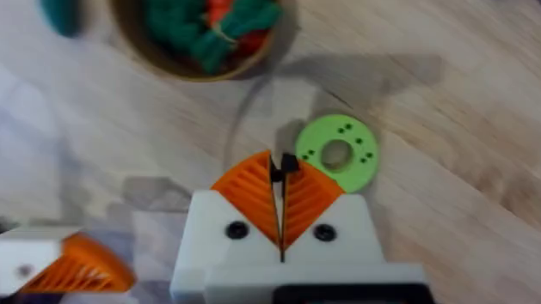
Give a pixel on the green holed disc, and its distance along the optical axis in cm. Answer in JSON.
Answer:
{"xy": [337, 152], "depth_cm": 35.1}

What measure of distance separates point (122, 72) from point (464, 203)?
0.416 meters

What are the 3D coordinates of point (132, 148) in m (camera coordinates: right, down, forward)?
(-0.164, -0.005, 0.376)

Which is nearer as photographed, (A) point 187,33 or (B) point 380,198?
(A) point 187,33

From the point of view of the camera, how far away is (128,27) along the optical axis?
0.260 meters

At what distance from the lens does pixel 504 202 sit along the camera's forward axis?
0.351 metres

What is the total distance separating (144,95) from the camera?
1.182 ft

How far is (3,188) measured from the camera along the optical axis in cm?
40.4

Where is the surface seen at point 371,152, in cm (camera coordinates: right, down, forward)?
(10.8, 0.0, 33.3)

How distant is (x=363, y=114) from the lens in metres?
0.344

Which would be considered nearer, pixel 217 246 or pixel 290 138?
pixel 217 246

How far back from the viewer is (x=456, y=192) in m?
0.353

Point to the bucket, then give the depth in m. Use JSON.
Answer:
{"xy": [143, 45], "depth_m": 0.267}

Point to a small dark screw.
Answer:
(279,167)

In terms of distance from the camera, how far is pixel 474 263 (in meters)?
0.369

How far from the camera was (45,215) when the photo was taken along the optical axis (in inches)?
16.05

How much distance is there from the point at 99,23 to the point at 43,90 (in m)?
0.106

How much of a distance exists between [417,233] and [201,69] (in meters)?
0.303

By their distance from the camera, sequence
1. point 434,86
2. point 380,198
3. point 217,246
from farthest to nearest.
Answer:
point 380,198
point 434,86
point 217,246

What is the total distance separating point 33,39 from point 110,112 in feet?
0.378
